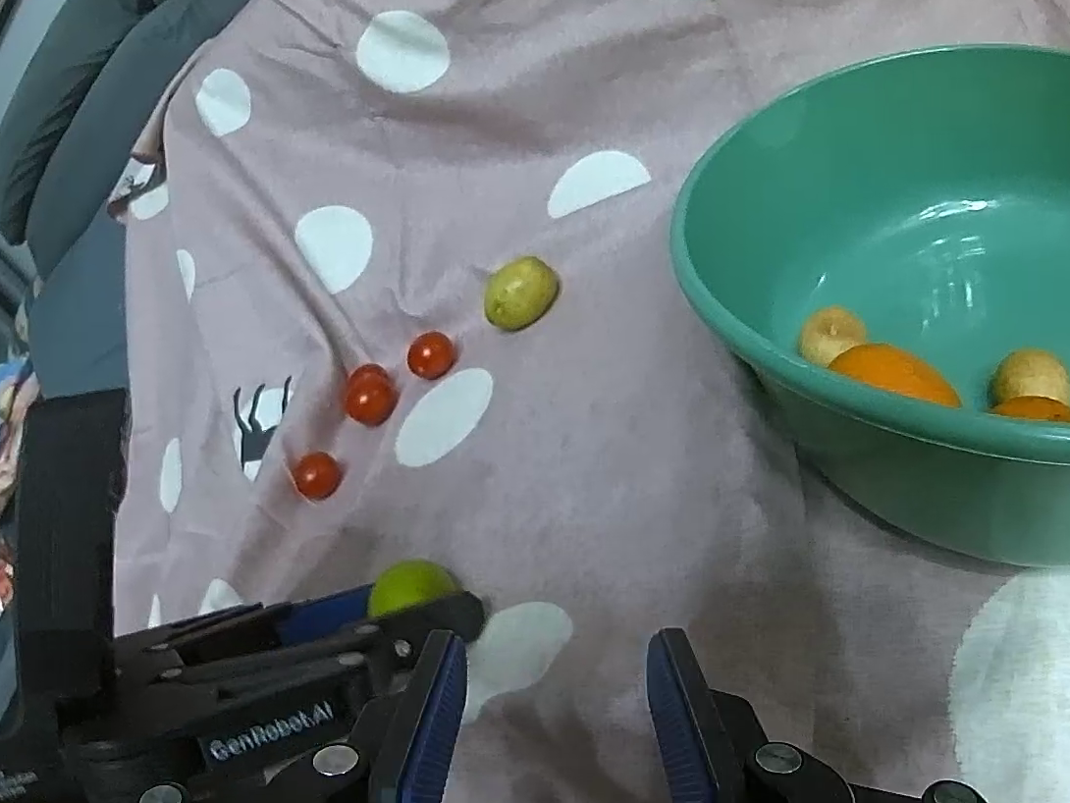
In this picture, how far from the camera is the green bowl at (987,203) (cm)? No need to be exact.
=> Close to 19 cm.
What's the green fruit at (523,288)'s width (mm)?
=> roughly 47 mm
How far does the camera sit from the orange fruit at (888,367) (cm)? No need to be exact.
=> Around 14 cm.
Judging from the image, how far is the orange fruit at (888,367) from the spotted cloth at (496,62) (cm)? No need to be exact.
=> My estimate is 34 cm.
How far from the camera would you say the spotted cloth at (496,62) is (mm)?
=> About 328 mm.
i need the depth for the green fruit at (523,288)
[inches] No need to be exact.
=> Depth: 13 in.
